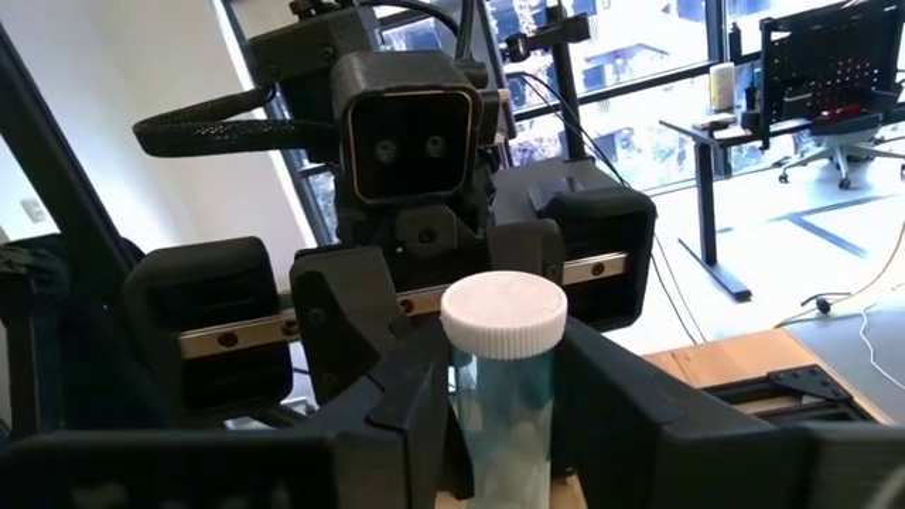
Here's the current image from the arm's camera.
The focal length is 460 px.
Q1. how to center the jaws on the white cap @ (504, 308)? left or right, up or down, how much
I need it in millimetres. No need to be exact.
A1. Left 2 mm, up 12 mm

